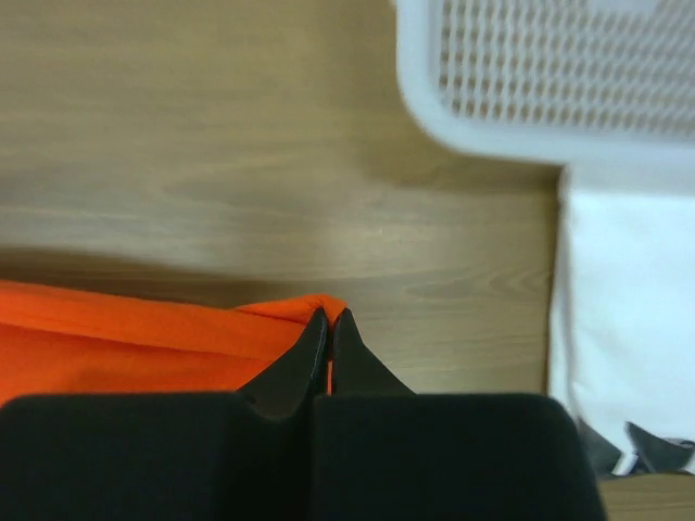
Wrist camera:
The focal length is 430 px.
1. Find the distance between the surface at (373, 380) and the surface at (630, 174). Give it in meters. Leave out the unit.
0.269
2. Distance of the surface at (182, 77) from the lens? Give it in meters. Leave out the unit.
0.266
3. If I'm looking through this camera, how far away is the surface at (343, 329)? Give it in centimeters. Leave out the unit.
12.2
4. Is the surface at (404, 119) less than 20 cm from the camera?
no
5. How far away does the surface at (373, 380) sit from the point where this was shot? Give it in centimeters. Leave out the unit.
8.6
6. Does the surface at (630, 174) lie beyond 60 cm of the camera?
no
